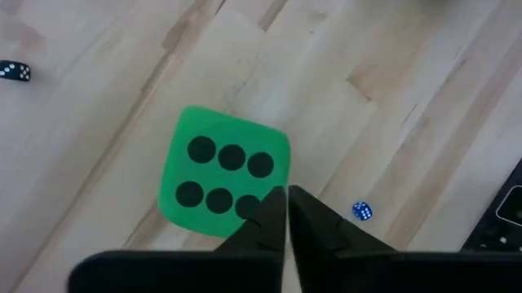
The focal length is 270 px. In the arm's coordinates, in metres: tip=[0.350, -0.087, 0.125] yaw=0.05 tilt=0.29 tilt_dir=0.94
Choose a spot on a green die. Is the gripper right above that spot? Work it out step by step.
Green die: at (227, 165)
Spot straight below the gripper: (262, 168)
Gap right in the image ≈ -0.022 m
Gap up in the image ≈ 0.003 m
Image right, in the arm's axes = (cos(yaw), sin(yaw)) = (cos(0.05), sin(0.05)) = (0.999, 0.050)
Image up, in the arm's axes = (-sin(yaw), cos(yaw)) = (-0.050, 0.999)
Move = gap right × image right + gap up × image up = -0.022 × (0.999, 0.050) + 0.003 × (-0.050, 0.999) = (-0.022, 0.002) m
Goal = tip + move = (0.350, -0.087) + (-0.022, 0.002) = (0.328, -0.085) m
Length of the move = √((-0.022)² + 0.002²) = 0.022 m
Lined up (within 0.02 m)? 0.022 ≥ 0.02, so no
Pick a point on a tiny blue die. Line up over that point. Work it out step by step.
Tiny blue die: at (361, 208)
Spot straight below the gripper: (262, 168)
Gap right in the image ≈ 0.113 m
Gap up in the image ≈ -0.060 m
Image right, in the arm's axes = (cos(yaw), sin(yaw)) = (cos(0.05), sin(0.05)) = (0.999, 0.050)
Image up, in the arm's axes = (-sin(yaw), cos(yaw)) = (-0.050, 0.999)
Move = gap right × image right + gap up × image up = 0.113 × (0.999, 0.050) + (-0.060) × (-0.050, 0.999) = (0.116, -0.054) m
Goal = tip + move = (0.350, -0.087) + (0.116, -0.054) = (0.466, -0.141) m
Length of the move = √(0.116² + (-0.054)²) = 0.128 m
Lined up before moving (within 0.02 m)? 0.128 ≥ 0.02, so no
